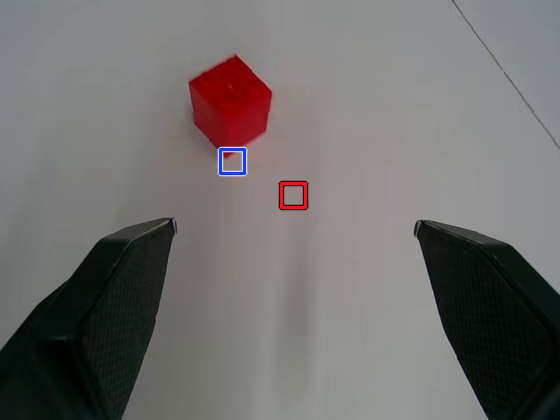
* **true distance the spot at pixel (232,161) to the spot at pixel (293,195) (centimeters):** 4.6
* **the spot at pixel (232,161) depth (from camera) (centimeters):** 22.9
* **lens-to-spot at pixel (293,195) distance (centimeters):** 22.7
